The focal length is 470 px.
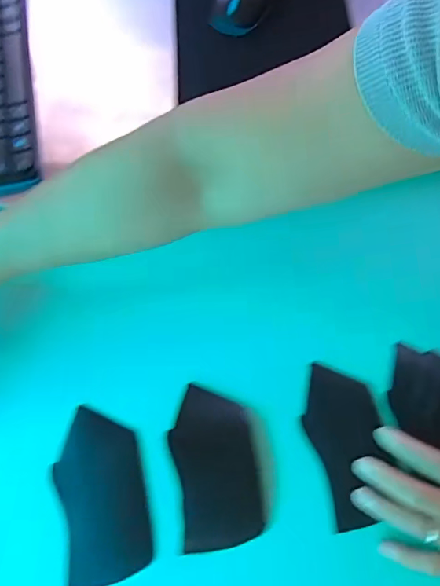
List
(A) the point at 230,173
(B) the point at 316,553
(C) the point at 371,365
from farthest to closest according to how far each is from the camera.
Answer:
(C) the point at 371,365
(B) the point at 316,553
(A) the point at 230,173

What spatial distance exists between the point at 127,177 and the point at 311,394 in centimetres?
25.4

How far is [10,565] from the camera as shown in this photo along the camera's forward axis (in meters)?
0.409

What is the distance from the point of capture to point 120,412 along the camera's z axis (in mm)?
438

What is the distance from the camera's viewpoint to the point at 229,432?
425 mm

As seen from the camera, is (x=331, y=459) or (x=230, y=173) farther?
(x=331, y=459)

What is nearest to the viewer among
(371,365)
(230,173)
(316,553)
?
(230,173)

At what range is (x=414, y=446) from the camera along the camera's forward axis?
0.400 m

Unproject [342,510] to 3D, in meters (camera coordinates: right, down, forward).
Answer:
(0.103, 0.175, 0.402)

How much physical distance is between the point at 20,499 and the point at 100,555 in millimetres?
80

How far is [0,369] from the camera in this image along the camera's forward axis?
449 millimetres

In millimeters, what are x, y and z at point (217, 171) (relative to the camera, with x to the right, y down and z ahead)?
(-1, -78, 292)

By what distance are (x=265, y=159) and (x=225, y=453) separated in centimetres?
25.6

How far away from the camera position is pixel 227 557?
1.311 ft

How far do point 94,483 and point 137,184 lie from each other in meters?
0.255

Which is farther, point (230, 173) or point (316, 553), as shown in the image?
point (316, 553)

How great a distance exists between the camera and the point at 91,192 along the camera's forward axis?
314 millimetres

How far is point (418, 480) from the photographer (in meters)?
0.389

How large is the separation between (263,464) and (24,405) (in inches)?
8.40

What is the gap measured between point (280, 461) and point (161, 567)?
0.120 m

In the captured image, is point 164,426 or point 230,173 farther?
point 164,426

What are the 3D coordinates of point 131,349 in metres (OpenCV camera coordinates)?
(-0.079, 0.049, 0.454)

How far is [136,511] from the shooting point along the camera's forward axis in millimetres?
413
